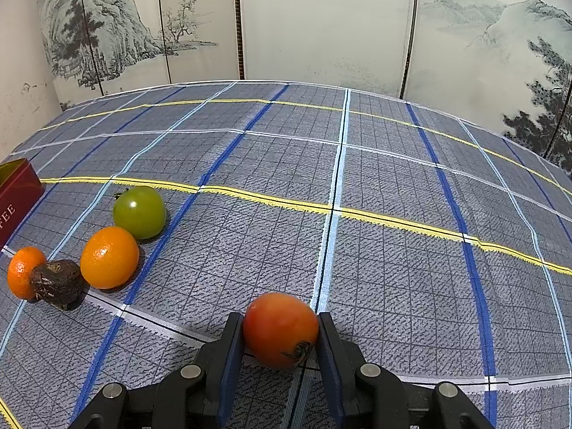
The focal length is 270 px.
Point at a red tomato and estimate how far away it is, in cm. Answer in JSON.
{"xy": [280, 329], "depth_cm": 9.9}
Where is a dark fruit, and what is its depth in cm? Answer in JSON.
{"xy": [56, 282], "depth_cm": 11.3}
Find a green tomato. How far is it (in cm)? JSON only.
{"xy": [139, 211], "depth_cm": 14.6}
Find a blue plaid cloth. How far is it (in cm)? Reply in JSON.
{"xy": [388, 241], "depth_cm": 16.4}
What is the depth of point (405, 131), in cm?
28.0
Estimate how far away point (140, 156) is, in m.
0.24
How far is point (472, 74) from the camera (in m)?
0.45
